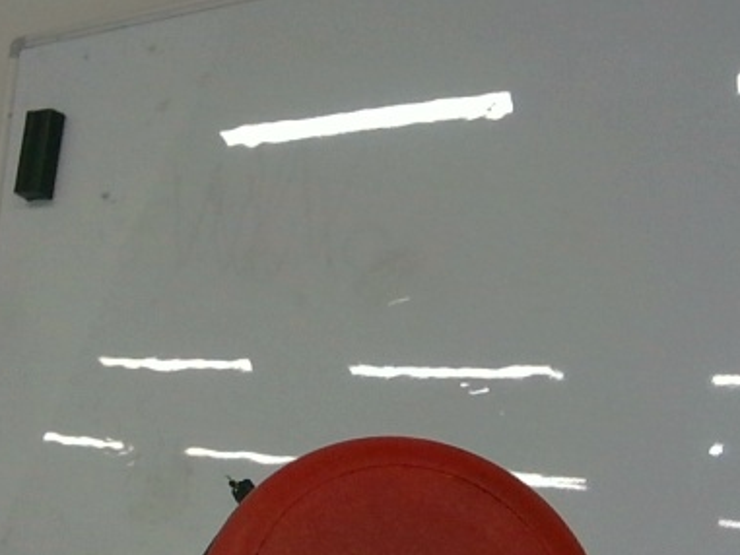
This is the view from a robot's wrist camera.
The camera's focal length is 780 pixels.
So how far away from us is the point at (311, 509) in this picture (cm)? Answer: 7.2 cm
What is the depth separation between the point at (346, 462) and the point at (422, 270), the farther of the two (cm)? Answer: 75.7 cm
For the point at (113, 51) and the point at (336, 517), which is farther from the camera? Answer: the point at (113, 51)
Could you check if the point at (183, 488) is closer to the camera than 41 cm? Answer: nope
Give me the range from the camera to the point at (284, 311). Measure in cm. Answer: 88.1 cm
